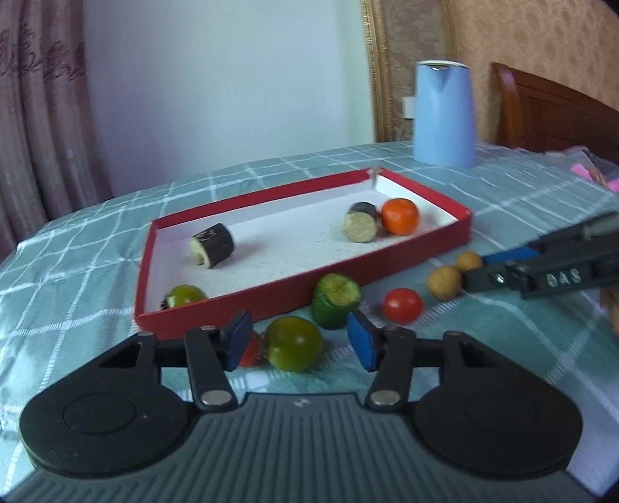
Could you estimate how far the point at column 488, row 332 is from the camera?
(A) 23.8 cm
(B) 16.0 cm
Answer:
(B)
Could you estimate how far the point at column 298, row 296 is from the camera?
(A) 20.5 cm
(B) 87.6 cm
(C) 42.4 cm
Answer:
(A)
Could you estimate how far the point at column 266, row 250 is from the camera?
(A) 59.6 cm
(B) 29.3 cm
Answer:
(B)
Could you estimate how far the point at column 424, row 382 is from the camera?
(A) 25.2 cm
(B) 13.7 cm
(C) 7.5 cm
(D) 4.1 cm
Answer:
(B)
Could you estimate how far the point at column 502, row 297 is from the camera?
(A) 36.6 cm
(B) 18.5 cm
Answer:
(B)
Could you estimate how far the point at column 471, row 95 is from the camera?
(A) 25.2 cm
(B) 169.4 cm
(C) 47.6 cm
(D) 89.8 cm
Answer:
(C)
